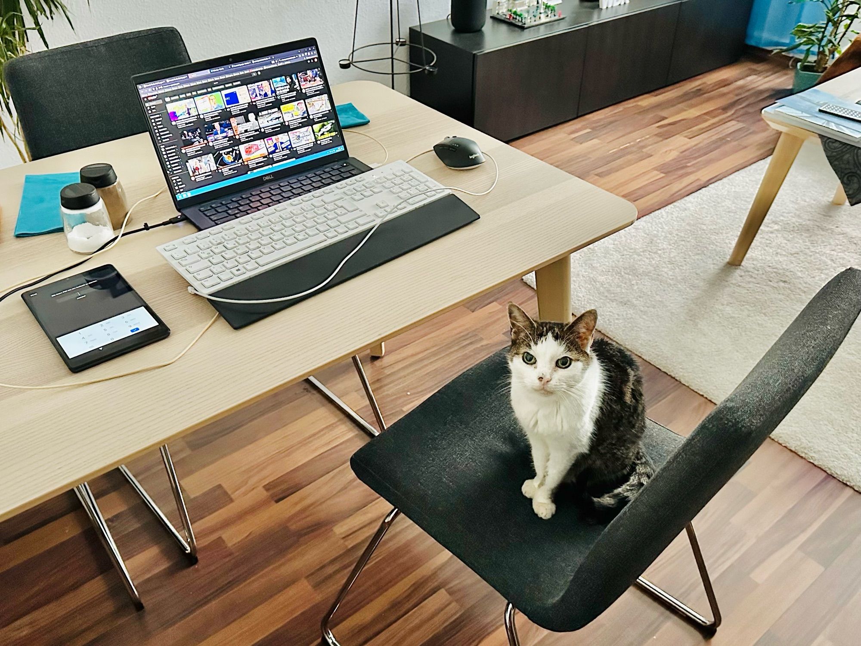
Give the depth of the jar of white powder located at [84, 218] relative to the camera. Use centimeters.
163.8cm
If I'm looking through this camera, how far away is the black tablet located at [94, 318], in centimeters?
149.9cm
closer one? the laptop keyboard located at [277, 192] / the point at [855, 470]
the laptop keyboard located at [277, 192]
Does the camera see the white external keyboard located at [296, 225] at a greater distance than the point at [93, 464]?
yes
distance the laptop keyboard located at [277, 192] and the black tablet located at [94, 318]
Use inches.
15.1in
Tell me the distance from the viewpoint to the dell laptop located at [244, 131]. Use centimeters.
171.6cm
